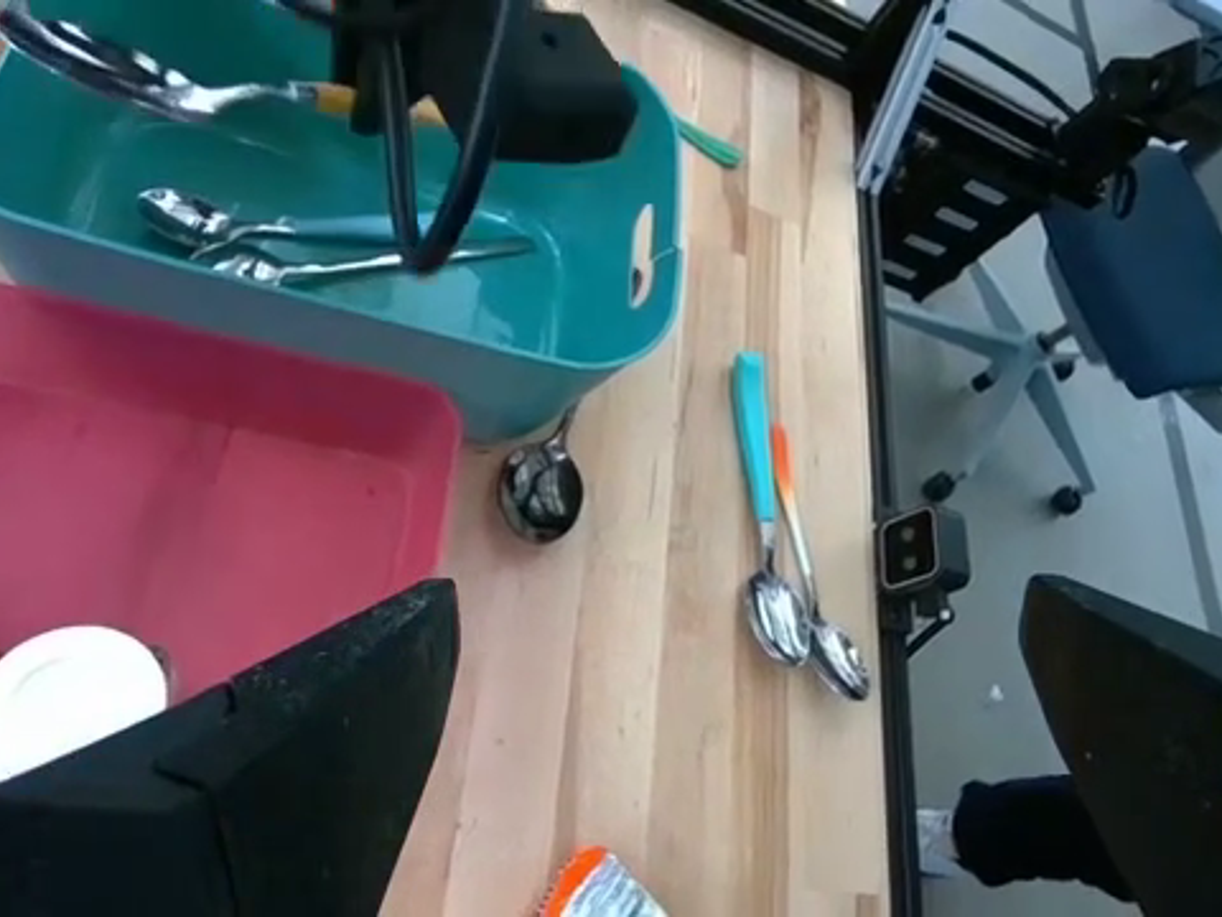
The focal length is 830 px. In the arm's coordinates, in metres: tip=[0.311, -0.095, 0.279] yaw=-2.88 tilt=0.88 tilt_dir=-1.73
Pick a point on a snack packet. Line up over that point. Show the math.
Snack packet: at (607, 880)
Where the gripper would land: (394, 774)
Error right in the image ≈ 0.087 m
Error up in the image ≈ -0.041 m
Image right, in the arm's axes = (cos(yaw), sin(yaw)) = (cos(-2.88), sin(-2.88)) = (-0.966, -0.259)
Image up, in the arm's axes = (-sin(yaw), cos(yaw)) = (0.259, -0.966)
Move = error right × image right + error up × image up = 0.087 × (-0.966, -0.259) + (-0.041) × (0.259, -0.966) = (-0.095, 0.017) m
Target = tip + move = (0.311, -0.095) + (-0.095, 0.017) = (0.216, -0.078) m
Length of the move = √((-0.095)² + 0.017²) = 0.097 m
Already lined up (within 0.02 m)? 0.097 ≥ 0.02, so no
